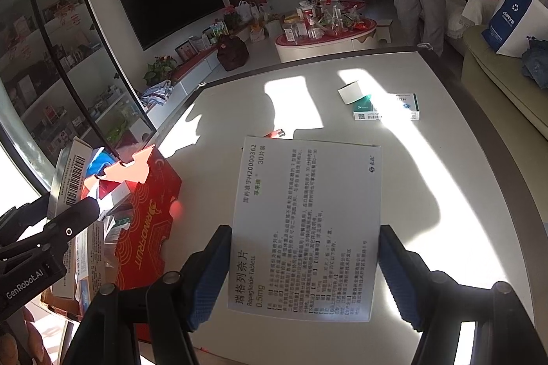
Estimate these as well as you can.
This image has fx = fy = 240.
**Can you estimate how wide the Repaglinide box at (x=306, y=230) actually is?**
My estimate is 2.7 in.

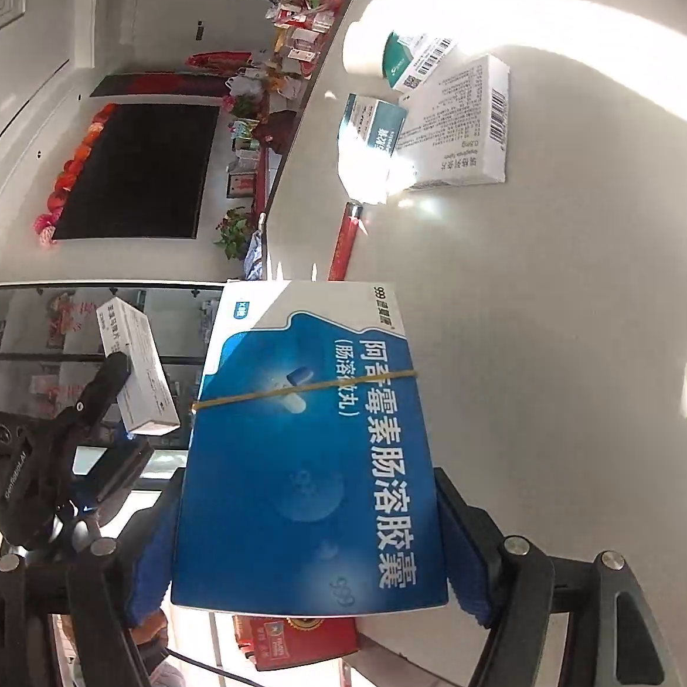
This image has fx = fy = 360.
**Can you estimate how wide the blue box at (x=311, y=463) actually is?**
My estimate is 3.0 in.

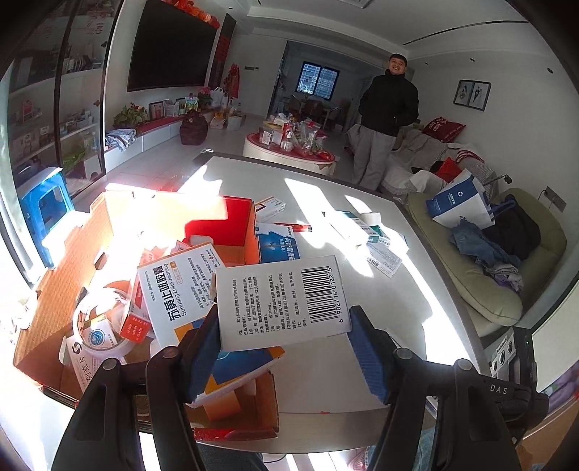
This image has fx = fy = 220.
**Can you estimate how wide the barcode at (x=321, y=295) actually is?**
My estimate is 0.5 in.

